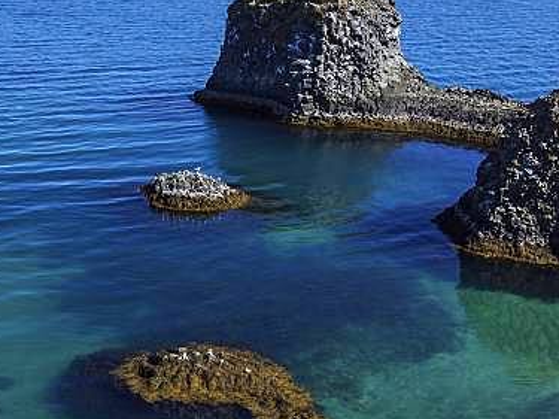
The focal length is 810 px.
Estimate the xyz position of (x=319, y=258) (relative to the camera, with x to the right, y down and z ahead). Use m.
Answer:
(1.88, 2.48, 41.78)

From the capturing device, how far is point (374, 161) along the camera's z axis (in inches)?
2318

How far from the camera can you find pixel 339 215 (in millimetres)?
48331

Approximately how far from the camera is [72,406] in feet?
90.2

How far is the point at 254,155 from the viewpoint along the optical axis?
192ft

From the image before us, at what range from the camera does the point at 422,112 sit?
67628mm

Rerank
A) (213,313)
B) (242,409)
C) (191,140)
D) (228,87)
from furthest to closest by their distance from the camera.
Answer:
(228,87) > (191,140) > (213,313) > (242,409)

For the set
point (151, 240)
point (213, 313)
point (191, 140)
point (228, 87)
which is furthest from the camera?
point (228, 87)

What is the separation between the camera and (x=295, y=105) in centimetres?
6814

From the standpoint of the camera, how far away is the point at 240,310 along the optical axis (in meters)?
35.2

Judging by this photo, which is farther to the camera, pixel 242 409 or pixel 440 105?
pixel 440 105

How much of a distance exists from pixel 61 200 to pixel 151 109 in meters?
23.1

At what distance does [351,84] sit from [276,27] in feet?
25.6

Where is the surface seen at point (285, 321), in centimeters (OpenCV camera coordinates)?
(16, 471, 3470)

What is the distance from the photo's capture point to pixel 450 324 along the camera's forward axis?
36.7m

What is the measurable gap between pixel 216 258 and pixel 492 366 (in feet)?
45.0

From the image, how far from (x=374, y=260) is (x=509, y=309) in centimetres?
684

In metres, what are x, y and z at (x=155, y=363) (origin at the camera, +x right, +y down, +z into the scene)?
(-4.56, 5.65, 29.50)

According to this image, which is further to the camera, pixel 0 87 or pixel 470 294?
pixel 0 87

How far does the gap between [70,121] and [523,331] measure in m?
38.0

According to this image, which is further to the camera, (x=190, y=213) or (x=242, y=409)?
(x=190, y=213)

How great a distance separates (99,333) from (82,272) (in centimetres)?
616

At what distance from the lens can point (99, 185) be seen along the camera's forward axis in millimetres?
49029
